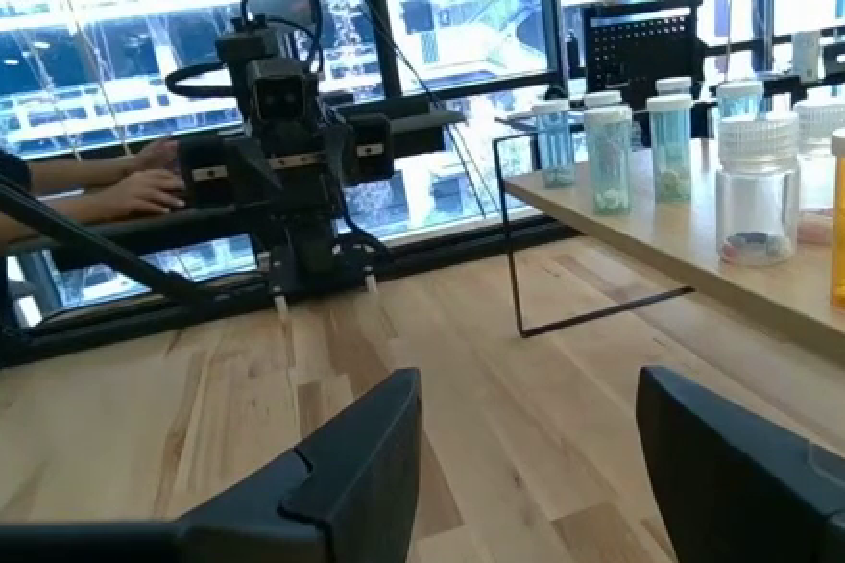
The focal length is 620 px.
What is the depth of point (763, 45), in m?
3.997
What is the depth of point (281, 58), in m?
0.580
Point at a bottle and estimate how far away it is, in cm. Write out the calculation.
Pixel: (757, 177)
Edges: (757, 120), (757, 264)
Apparent span = 264 - 120 = 144 px
Actual span ≈ 6.2 cm
Distance from the camera = focal length × actual span / apparent span = 620 × 6.2 / 144 = 26.7 cm
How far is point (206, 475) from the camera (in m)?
0.434
